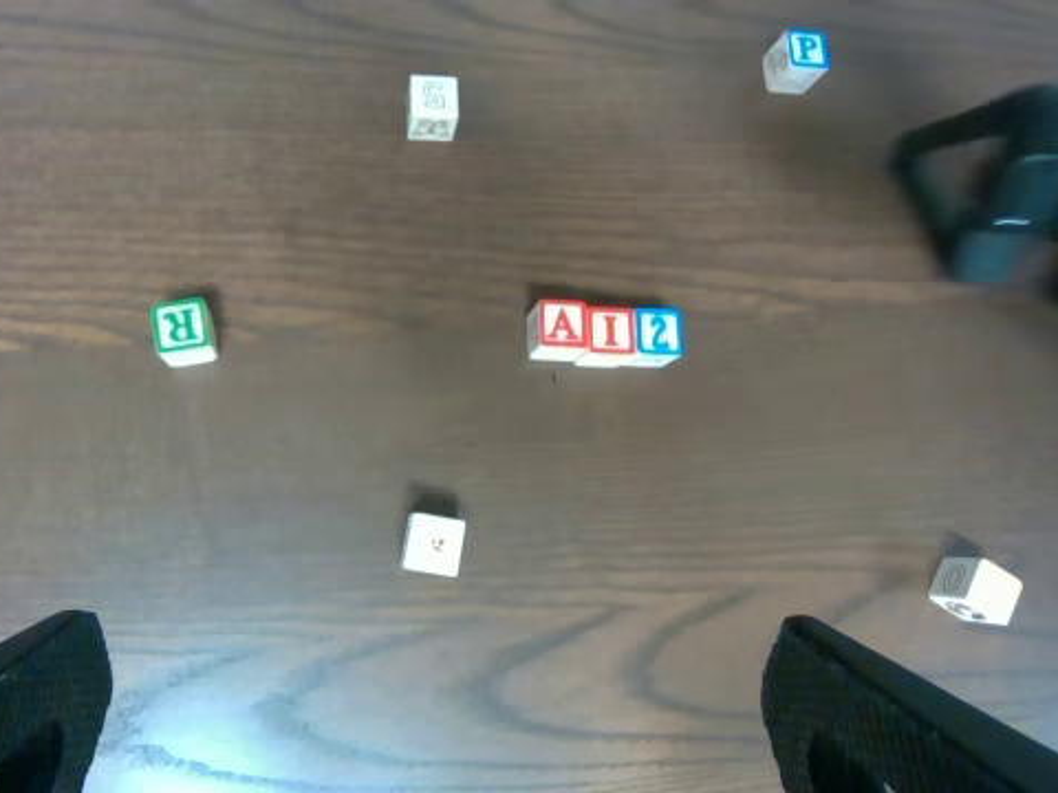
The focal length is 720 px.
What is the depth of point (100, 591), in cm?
39.8
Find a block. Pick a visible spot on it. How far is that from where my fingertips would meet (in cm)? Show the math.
Where the fingertips would meet: at (423, 650), depth ≈ 9.5 cm
Block: at (977, 591), depth ≈ 43.0 cm
Forward = object depth − fingertip depth = 43.0 − 9.5 = 33.5 cm
Right of the fingertips ≈ 33.3 cm
Down from the fingertips ≈ 8.4 cm
Straight-line distance = √(forward² + right² + down²) = √(33.5² + 33.3² + 8.4²) = 48.0 cm
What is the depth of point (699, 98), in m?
0.513
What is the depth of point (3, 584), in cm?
39.3
